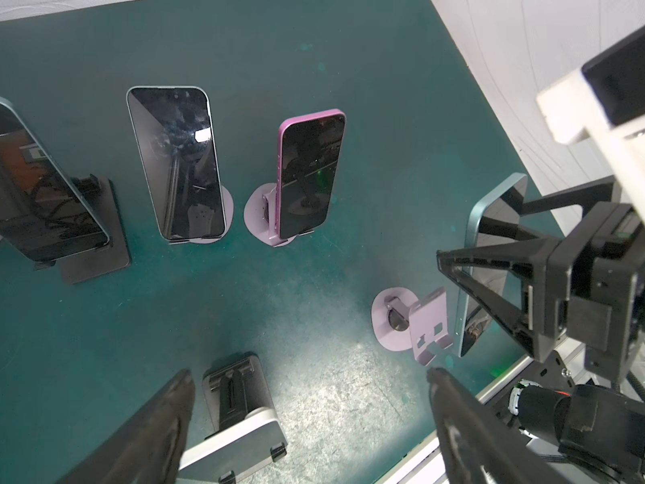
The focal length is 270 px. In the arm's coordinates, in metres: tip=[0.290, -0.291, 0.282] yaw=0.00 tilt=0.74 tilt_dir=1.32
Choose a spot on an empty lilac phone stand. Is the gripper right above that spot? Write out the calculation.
Empty lilac phone stand: pixel (427, 322)
Spot straight below the gripper: (261, 328)
Offset right in the image ≈ 0.189 m
Offset up in the image ≈ 0.008 m
Image right, in the arm's axes = (cos(yaw), sin(yaw)) = (cos(0.00), sin(0.00)) = (1.000, 0.000)
Image up, in the arm's axes = (-sin(yaw), cos(yaw)) = (0.000, 1.000)
Move = offset right · image right + offset up · image up = 0.189 · (1.000, 0.000) + 0.008 · (0.000, 1.000) = (0.189, 0.008) m
Goal = tip + move = (0.290, -0.291) + (0.189, 0.008) = (0.479, -0.283) m
Distance to move = √(0.189² + 0.008²) = 0.189 m
Lined up (within 0.02 m)? 0.189 ≥ 0.02, so no
